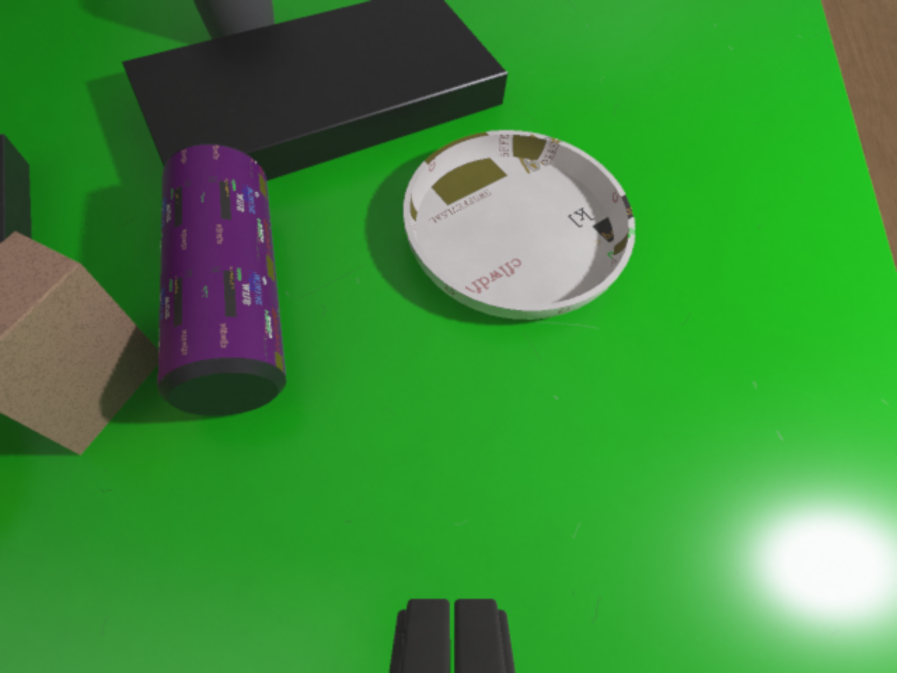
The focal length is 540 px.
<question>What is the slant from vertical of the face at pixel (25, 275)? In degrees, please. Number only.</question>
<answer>90</answer>
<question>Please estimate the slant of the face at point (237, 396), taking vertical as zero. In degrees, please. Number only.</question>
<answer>0</answer>
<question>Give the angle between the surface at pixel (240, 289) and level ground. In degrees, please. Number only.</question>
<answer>33</answer>
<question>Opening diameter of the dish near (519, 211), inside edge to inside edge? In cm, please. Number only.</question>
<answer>12.6</answer>
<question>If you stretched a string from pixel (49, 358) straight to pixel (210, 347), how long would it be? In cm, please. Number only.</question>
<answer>5.9</answer>
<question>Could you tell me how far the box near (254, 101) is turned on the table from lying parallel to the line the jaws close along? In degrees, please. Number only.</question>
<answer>28</answer>
